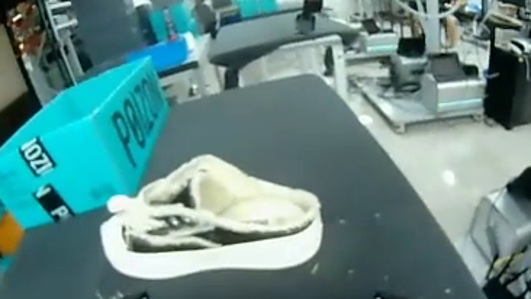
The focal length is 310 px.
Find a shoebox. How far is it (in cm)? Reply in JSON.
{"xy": [81, 153], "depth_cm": 41.0}
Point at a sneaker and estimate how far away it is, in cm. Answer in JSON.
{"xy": [203, 218], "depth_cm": 27.0}
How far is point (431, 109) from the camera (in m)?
1.746
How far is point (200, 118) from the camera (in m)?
0.680
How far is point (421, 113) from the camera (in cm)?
177.8
